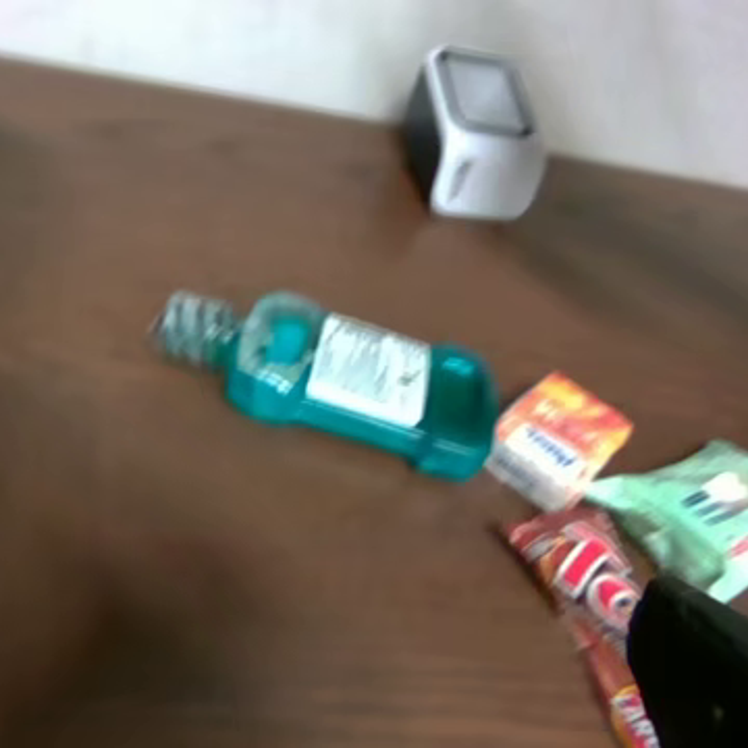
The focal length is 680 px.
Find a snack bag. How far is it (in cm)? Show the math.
Pixel: (559, 435)
Edges: (511, 407), (596, 474)
Span in the image = √((596 - 511)² + (474 - 407)²) = 108 px
True span ≈ 5.3 cm
Depth = focal length · true span / span in the image = 680 · 5.3 / 108 = 33.4 cm
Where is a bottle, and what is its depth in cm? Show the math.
Pixel: (325, 372)
Edges: (158, 319), (492, 427)
Span in the image = √((492 - 158)² + (427 - 319)²) = 351 px
True span ≈ 17.6 cm
Depth = focal length · true span / span in the image = 680 · 17.6 / 351 = 34.1 cm
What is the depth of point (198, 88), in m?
0.590
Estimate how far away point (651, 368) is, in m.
0.451
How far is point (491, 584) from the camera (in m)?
0.306
